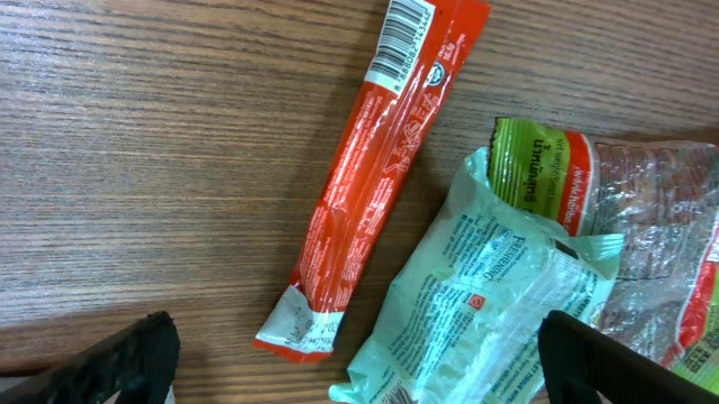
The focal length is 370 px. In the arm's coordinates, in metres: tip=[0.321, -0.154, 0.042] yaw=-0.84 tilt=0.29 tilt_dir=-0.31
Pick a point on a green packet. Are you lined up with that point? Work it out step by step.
Green packet: at (498, 269)
Going straight down, the gripper lands at: (328, 261)
Offset right in the image ≈ 0.054 m
Offset up in the image ≈ 0.002 m
Image right, in the arm's axes = (cos(yaw), sin(yaw)) = (cos(-0.84), sin(-0.84)) = (0.667, -0.745)
Image up, in the arm's axes = (-sin(yaw), cos(yaw)) = (0.745, 0.667)
Move = offset right · image right + offset up · image up = 0.054 · (0.667, -0.745) + 0.002 · (0.745, 0.667) = (0.038, -0.039) m
New position = tip + move = (0.321, -0.154) + (0.038, -0.039) = (0.359, -0.193) m
Distance to move = √(0.038² + (-0.039)²) = 0.054 m
Lined up (within 0.02 m)? 0.054 ≥ 0.02, so no
